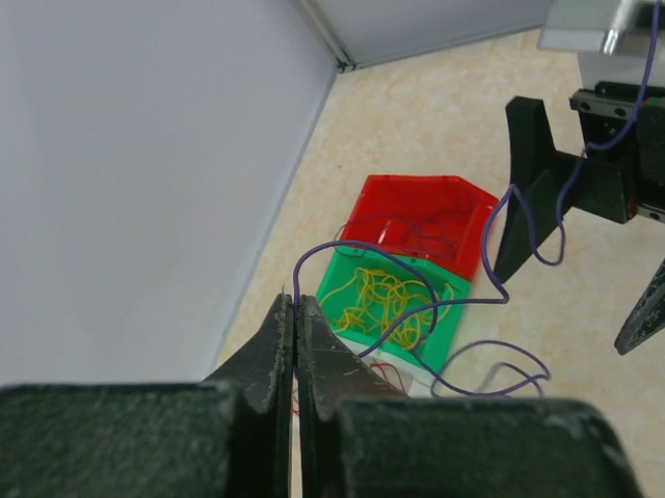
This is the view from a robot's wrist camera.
The nearer to the camera, of point (103, 324) and point (11, 305), is point (11, 305).
By my estimate, point (346, 256) is 626 mm from the camera.
Point (103, 324) and point (534, 141) are 611 mm apart.
Measured from the camera, point (392, 367) is 559 mm away.
The distance between the camera and point (41, 213) comes out to 563 mm.
The distance between the lens and point (295, 168) is 926 mm.
